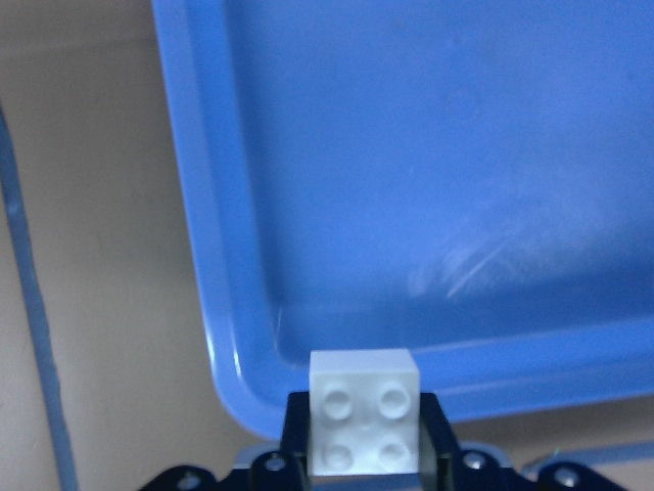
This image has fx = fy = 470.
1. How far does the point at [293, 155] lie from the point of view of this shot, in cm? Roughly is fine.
23 cm.
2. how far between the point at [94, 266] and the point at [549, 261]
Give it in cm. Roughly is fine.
I'd say 23 cm.
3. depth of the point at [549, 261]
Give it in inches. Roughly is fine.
I'd say 9 in.
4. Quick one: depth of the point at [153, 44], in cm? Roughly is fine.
Roughly 23 cm.
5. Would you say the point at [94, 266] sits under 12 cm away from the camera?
no
